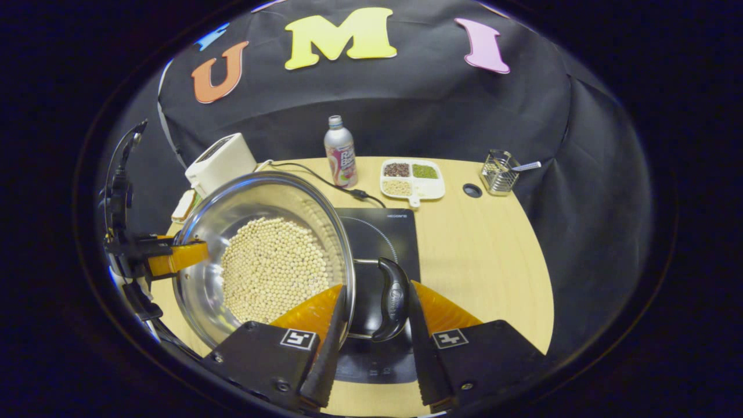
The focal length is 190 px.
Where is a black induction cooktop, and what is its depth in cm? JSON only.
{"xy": [381, 232], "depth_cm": 31.2}
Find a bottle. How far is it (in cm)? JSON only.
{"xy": [341, 152], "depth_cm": 37.4}
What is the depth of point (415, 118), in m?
0.513
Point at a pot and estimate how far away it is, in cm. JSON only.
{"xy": [232, 209], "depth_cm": 20.8}
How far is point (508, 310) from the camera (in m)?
0.222
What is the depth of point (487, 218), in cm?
36.5
